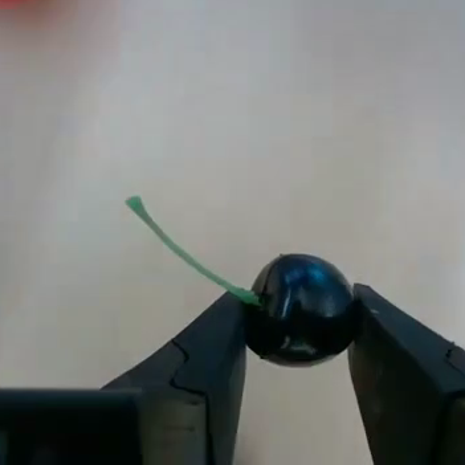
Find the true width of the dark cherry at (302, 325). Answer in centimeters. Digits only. 2.3
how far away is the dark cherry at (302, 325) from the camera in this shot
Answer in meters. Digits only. 0.085
